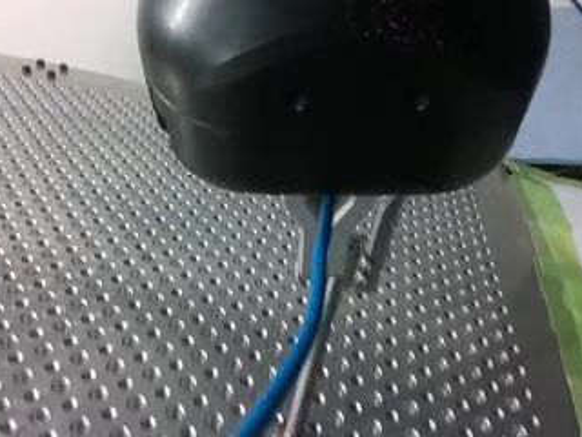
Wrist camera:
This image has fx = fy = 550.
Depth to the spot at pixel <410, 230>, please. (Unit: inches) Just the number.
18.6
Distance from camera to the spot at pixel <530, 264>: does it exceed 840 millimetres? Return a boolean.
false
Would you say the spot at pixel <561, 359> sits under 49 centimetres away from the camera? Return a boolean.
true
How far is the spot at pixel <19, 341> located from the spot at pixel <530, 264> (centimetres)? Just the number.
38.0
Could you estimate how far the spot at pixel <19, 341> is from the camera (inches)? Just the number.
11.7
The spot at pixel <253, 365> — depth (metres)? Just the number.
0.310
